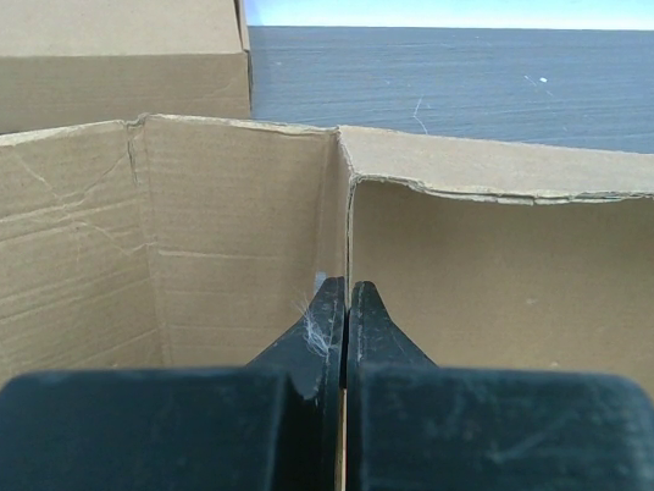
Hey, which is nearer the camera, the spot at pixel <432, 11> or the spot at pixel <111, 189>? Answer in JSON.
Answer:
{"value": "spot at pixel <111, 189>"}
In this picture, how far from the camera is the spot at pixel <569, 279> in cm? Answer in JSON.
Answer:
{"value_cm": 20.5}
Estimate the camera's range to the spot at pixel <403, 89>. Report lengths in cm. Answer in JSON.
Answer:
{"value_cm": 46.2}
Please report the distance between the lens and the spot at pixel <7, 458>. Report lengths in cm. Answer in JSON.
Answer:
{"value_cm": 3.3}
